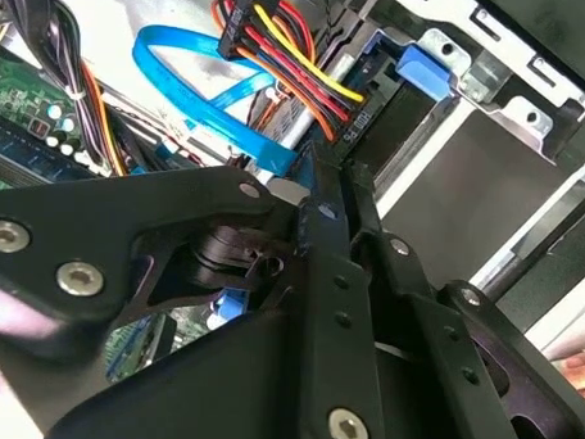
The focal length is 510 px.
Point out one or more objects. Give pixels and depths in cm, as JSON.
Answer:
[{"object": "disk", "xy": [384, 111], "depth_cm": 16.3}]

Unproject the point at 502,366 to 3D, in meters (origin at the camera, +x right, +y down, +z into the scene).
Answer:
(0.045, 0.031, 0.109)

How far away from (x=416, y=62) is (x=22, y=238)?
0.117 metres

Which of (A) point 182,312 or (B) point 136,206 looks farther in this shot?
(A) point 182,312

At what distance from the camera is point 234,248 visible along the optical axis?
114 millimetres

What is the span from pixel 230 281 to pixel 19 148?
9.14 inches

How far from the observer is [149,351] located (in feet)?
1.028

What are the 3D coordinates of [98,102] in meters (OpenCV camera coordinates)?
(-0.094, -0.057, 0.245)

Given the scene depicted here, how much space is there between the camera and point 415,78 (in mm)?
151

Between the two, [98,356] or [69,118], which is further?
[69,118]

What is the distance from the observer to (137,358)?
0.322 m

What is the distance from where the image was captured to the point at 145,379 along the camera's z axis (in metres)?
0.069

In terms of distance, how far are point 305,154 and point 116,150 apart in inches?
5.33

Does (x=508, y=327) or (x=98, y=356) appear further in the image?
(x=508, y=327)

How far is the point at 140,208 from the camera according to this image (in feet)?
0.301

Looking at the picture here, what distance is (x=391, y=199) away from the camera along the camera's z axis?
175 mm

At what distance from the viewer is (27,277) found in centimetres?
6.8

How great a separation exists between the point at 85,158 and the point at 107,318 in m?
0.247
